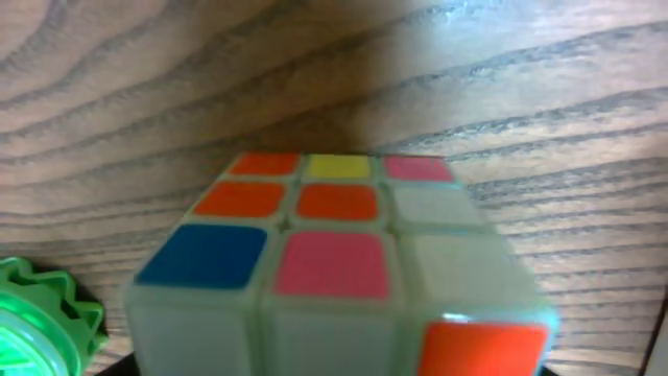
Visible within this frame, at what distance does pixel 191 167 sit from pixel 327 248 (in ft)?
0.197

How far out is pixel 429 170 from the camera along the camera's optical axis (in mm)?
85

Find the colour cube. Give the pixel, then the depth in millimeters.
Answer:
(344,262), 52 millimeters

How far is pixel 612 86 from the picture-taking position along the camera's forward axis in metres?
0.080

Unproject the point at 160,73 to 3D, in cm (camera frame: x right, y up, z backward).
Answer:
(-4.5, 3.0, -8.7)

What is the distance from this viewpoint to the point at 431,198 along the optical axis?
7.1 cm

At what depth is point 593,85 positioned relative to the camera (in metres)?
0.080

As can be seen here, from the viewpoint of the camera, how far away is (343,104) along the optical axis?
87mm

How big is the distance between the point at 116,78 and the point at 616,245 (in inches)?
5.76

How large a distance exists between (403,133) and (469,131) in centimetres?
1.7

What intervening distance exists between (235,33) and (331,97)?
0.028 metres

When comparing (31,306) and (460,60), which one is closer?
(460,60)

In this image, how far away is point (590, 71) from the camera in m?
0.079

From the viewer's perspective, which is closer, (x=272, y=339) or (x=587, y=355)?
(x=272, y=339)

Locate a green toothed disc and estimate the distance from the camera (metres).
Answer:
(42, 324), 0.104 metres

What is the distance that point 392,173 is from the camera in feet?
0.270

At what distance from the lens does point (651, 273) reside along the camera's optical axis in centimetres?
9.9

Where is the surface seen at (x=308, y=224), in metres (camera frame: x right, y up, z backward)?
(-0.005, -0.006, -0.062)

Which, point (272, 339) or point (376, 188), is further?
point (376, 188)
